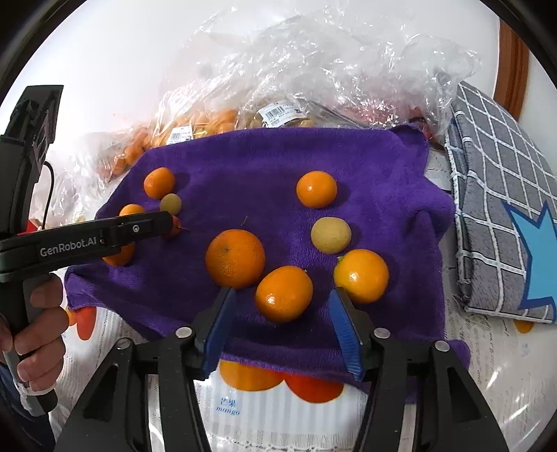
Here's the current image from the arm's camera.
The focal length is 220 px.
Edge to edge, the yellowish-green fruit at (331,235) spans 2.9 centimeters.
The estimated depth of the yellowish-green fruit at (331,235) from the camera is 14.0 centimeters.
The real width of the small orange fruit at (284,294) is roughly 3.5 centimeters.
The estimated depth of the small orange fruit at (284,294) from the camera is 11.7 centimeters.
distance from the small orange fruit at (284,294) to the yellowish-green fruit at (331,235) is roughly 5.1 centimeters
